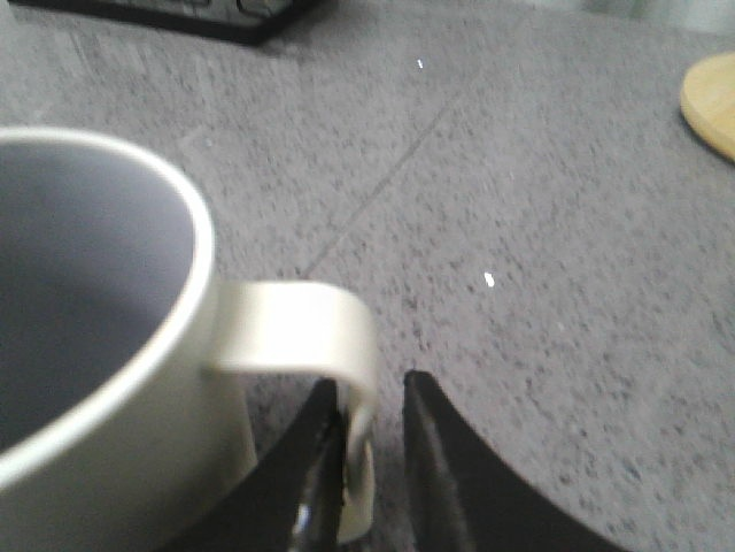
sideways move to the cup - Left by 58 mm
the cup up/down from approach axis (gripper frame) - Up by 7 mm
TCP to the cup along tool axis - 17 mm
